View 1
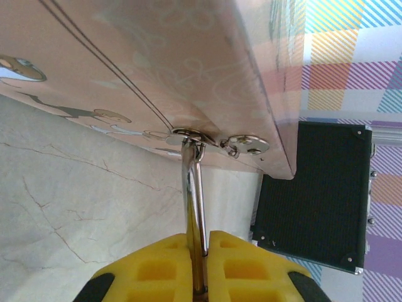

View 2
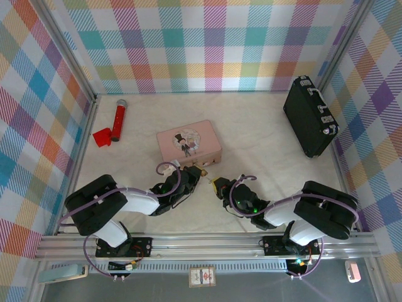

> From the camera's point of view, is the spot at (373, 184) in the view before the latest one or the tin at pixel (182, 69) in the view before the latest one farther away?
spot at (373, 184) in the view before the latest one
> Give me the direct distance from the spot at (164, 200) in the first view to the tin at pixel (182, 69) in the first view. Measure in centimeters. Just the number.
16.1
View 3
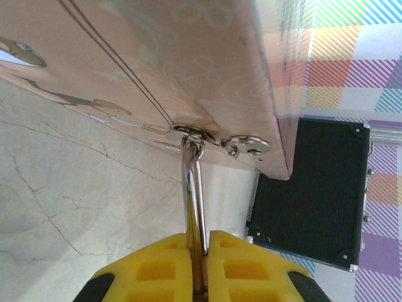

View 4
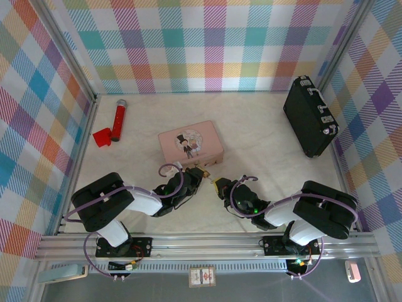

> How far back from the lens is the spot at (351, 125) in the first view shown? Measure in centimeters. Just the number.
52.2
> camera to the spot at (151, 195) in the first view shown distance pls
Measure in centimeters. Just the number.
18.2
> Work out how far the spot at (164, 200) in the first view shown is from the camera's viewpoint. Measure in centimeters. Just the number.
20.0
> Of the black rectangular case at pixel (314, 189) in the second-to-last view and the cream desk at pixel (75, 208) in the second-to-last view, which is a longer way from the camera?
black rectangular case
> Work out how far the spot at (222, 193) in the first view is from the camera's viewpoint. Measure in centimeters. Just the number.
33.5
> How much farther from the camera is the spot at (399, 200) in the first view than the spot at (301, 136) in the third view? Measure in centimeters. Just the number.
8.3
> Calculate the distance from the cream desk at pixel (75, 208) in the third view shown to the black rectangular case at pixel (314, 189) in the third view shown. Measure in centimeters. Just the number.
49.2
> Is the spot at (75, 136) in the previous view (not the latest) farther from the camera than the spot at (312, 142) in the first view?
no
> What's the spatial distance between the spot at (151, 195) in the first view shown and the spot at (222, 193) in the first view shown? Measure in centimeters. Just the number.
16.9
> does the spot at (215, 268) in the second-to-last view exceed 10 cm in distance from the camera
no
